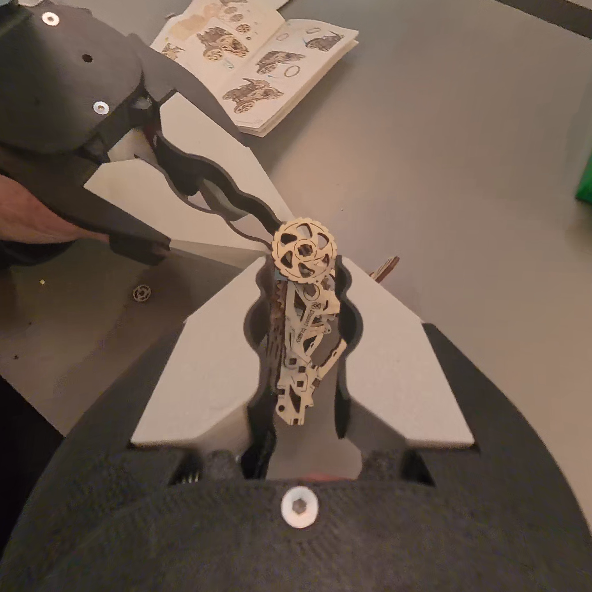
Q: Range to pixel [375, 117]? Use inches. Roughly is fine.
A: I'd estimate 11 inches.
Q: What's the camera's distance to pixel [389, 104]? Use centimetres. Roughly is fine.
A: The depth is 29 centimetres.
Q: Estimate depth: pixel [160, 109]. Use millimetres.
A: I'd say 148 millimetres.
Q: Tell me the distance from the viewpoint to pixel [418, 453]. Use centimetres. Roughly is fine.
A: Somewhere near 6 centimetres.
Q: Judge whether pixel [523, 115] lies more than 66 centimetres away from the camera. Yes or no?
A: No
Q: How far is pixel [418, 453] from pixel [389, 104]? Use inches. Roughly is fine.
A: Just about 13 inches.
